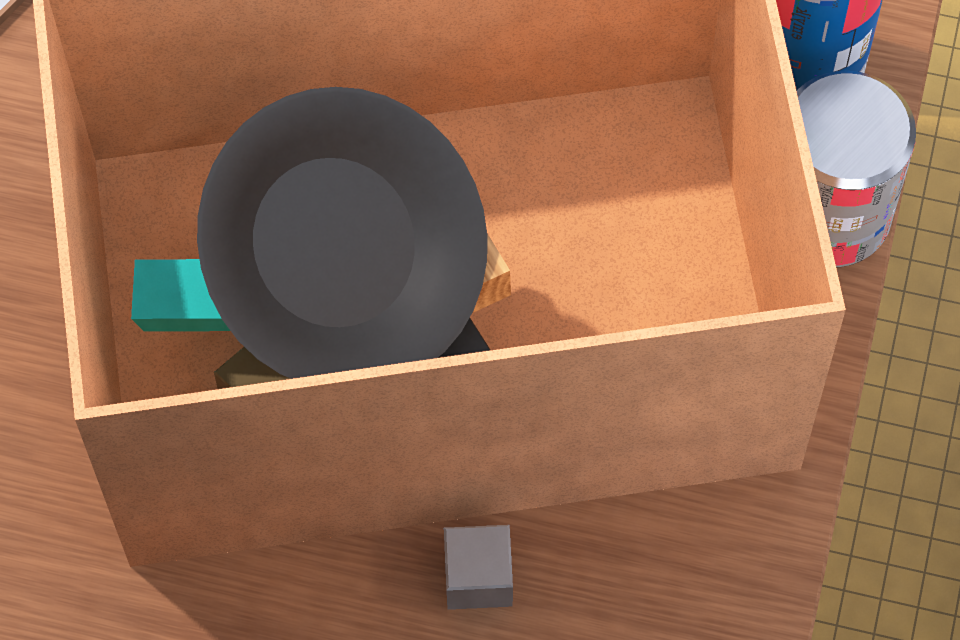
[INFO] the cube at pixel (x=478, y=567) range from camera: 1.50 metres
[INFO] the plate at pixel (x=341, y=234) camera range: 1.46 metres
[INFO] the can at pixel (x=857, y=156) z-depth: 1.52 metres
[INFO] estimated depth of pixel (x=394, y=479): 1.48 metres
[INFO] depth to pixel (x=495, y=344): 1.59 metres
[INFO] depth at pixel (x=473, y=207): 1.48 metres
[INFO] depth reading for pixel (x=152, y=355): 1.59 metres
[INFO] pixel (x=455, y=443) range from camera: 1.44 metres
